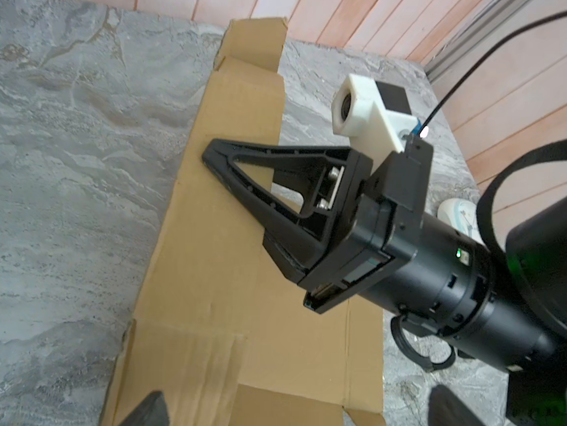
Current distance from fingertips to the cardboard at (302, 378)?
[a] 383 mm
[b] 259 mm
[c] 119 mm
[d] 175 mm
b
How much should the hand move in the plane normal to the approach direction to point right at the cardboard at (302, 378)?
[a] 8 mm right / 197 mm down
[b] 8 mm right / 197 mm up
a
